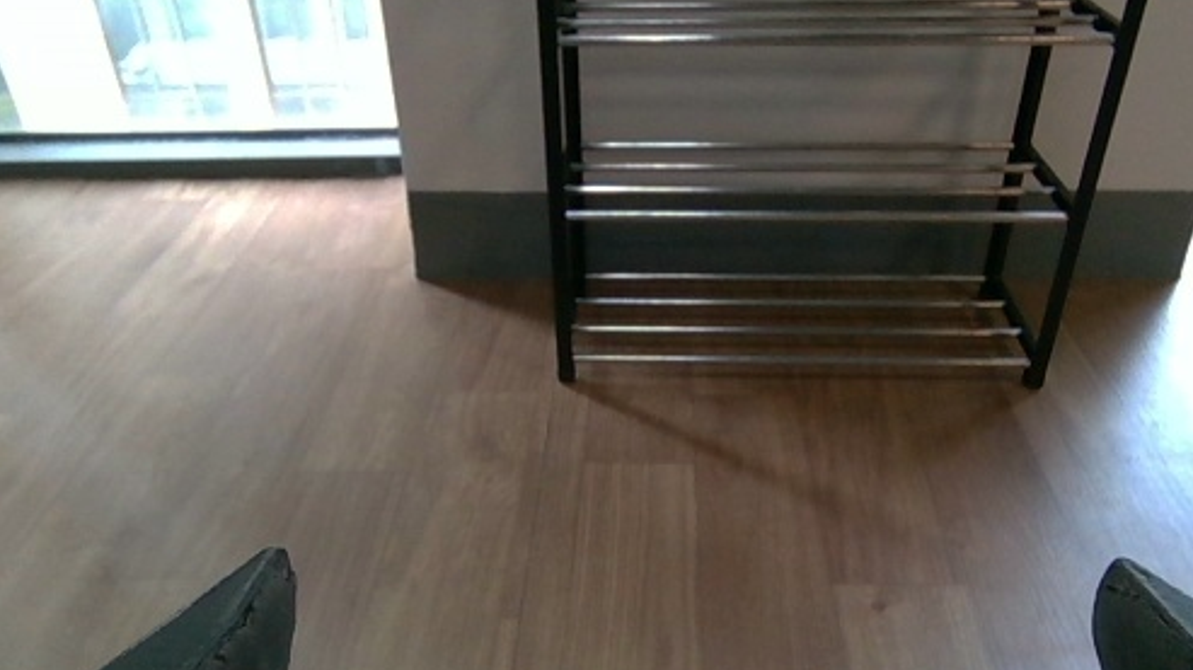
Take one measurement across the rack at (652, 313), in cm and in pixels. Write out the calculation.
True span ≈ 50.9 cm
Edges: (542, 78), (1123, 84)
Apparent span = sqrt((1123 - 542)^2 + (84 - 78)^2) = 581 px
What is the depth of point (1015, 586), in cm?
77.8
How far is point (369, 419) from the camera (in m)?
0.99
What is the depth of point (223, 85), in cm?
155.2
